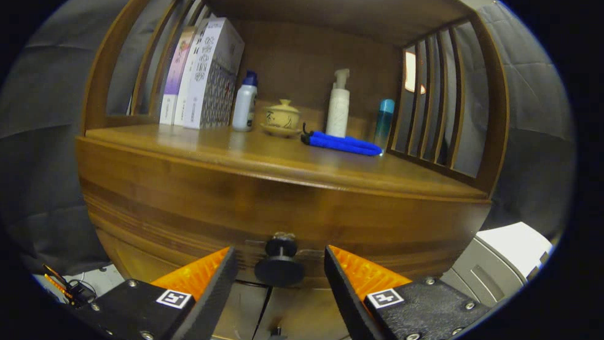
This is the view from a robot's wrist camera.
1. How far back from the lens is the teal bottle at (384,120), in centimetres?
I'd estimate 41.5 centimetres.
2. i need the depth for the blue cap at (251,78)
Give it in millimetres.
I'd say 345 millimetres.
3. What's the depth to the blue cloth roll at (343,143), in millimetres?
Close to 348 millimetres.
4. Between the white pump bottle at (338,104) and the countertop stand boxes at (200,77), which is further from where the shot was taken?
The more distant is the white pump bottle.
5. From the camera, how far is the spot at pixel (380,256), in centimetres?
The depth is 18.0 centimetres.
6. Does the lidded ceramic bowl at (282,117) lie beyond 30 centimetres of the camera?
yes
